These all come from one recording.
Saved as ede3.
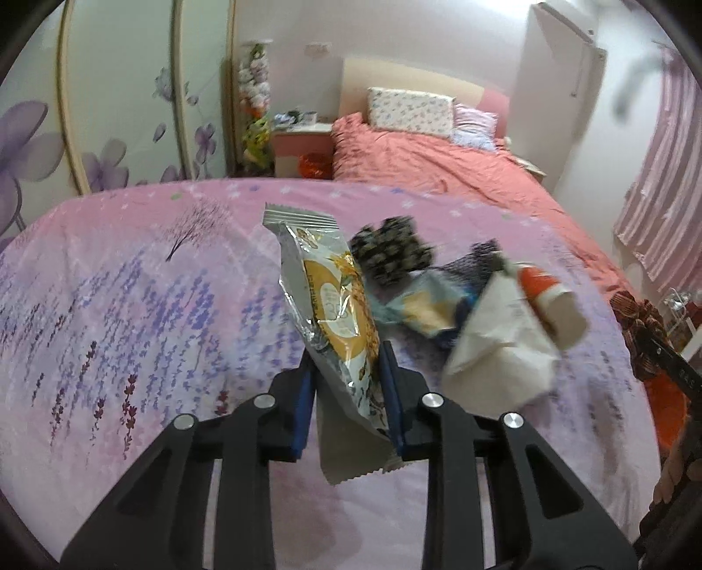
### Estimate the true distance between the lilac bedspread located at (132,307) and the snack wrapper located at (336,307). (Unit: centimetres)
23.5 cm.

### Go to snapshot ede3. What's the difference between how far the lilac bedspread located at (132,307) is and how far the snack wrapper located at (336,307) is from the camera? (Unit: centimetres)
9.9 cm.

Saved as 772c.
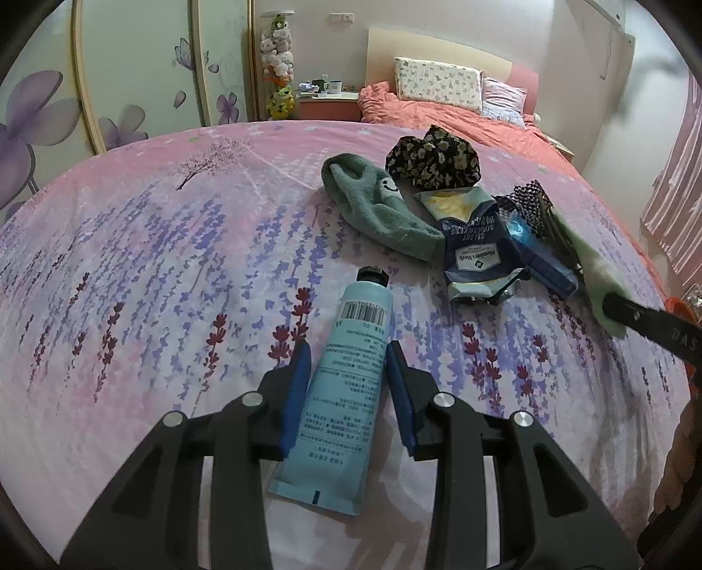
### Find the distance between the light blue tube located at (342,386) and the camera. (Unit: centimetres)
9.8 cm.

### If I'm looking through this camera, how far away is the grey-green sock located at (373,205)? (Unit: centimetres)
17.4 cm.

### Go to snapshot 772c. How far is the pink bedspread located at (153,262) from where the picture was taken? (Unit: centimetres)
16.1 cm.

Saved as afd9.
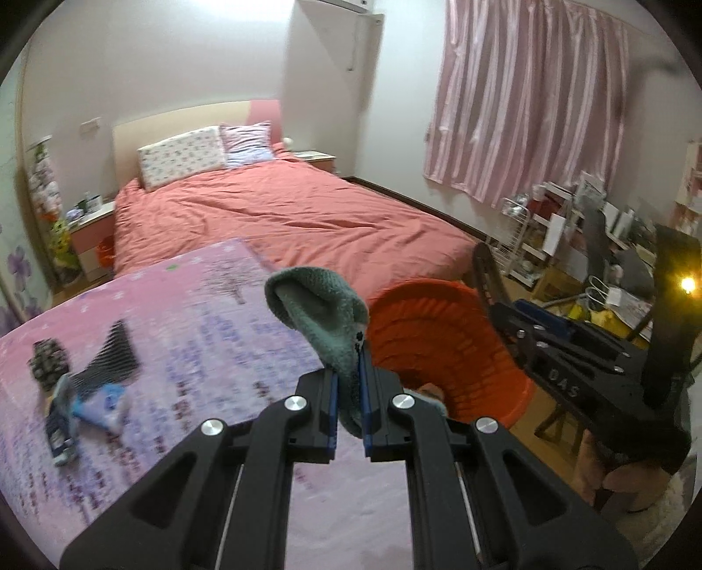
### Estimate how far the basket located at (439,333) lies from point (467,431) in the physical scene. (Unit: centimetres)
43.7 cm.

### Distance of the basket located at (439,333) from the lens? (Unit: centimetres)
48.0 cm.

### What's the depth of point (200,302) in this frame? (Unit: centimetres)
33.5 cm.

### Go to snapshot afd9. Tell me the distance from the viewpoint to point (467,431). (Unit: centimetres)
6.7 cm.

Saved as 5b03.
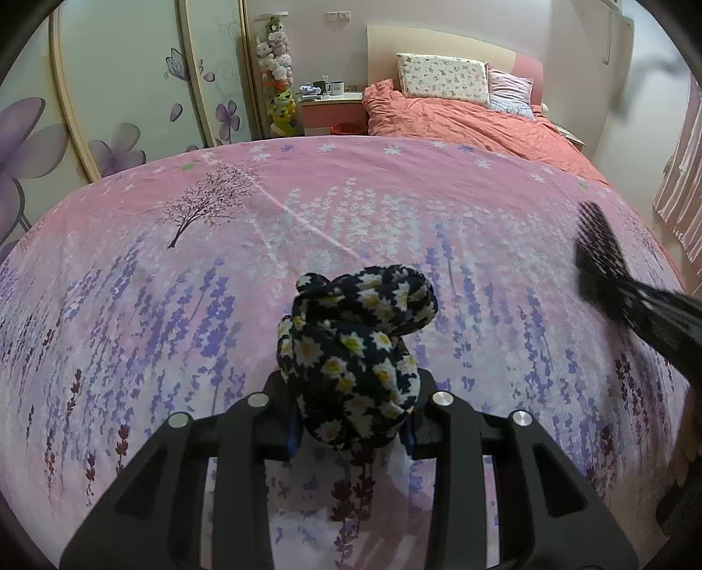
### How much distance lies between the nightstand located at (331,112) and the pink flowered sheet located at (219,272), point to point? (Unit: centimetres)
175.4 cm.

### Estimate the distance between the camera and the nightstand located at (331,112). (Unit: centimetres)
150.4 cm.

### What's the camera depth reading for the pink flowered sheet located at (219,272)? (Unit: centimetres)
16.5 cm.

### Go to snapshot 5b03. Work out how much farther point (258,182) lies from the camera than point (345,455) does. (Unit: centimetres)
13.8 cm.

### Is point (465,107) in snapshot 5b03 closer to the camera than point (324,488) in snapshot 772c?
No.

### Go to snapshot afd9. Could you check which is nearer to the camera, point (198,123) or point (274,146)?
Point (198,123).

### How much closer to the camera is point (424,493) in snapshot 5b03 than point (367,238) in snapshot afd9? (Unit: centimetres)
96.3 cm.

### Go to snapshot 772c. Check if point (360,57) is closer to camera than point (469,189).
No.

